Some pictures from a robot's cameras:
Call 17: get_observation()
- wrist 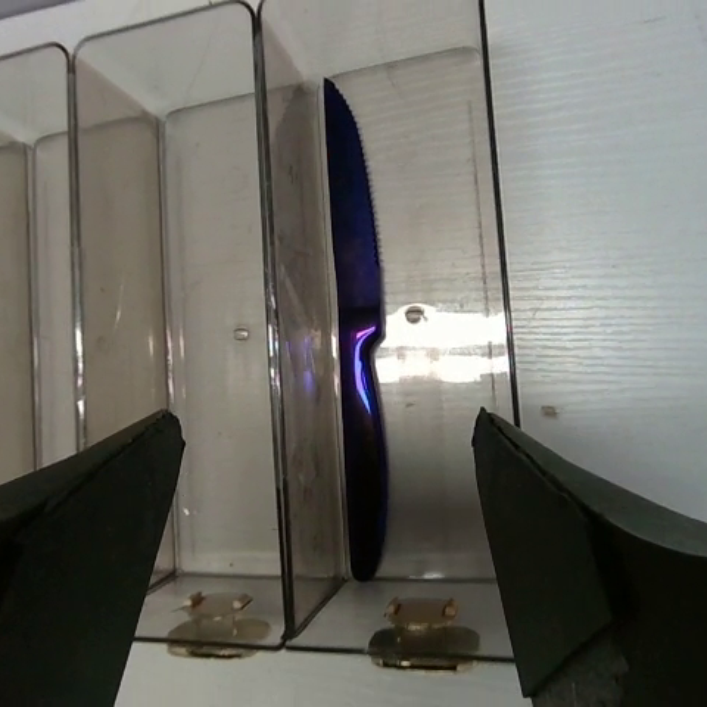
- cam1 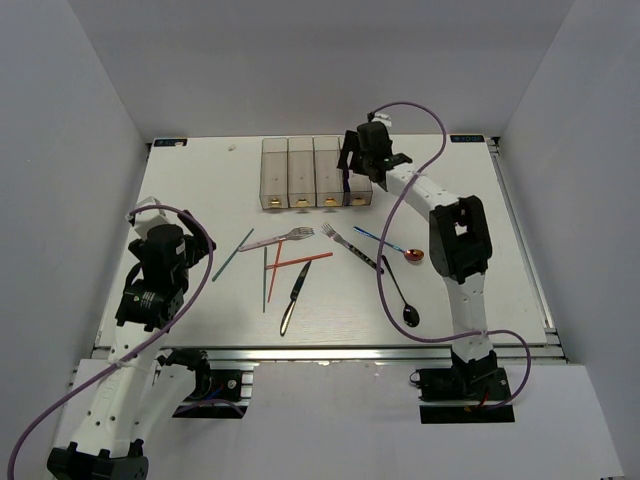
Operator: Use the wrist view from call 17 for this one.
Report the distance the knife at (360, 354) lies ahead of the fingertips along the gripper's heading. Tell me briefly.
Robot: About 7.7 centimeters along the axis.
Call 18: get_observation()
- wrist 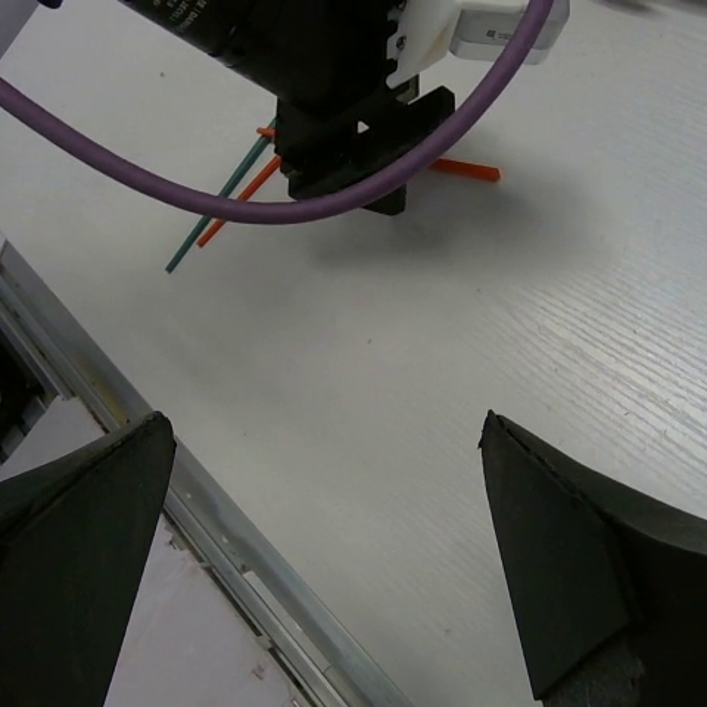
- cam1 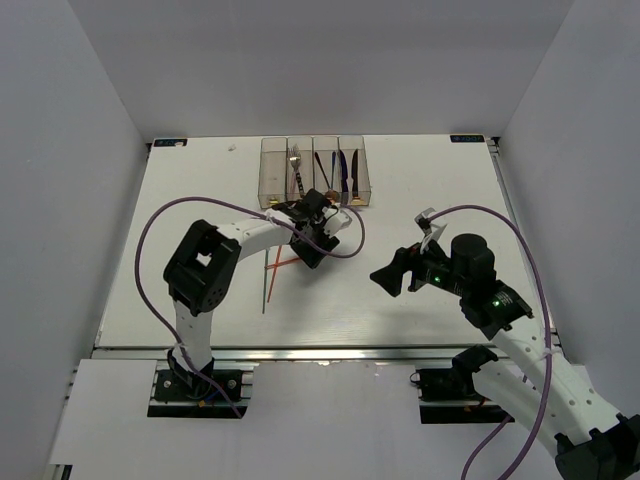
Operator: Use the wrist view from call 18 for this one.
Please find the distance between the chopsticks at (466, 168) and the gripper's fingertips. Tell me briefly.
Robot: 26.0 centimeters away.
